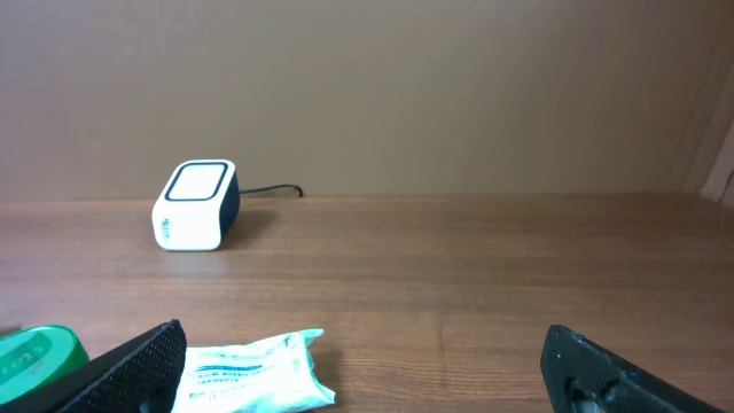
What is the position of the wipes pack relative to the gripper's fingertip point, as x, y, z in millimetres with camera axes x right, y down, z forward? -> (-79, 89, 184)
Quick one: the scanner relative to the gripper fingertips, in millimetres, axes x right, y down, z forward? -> (-211, -34, 378)
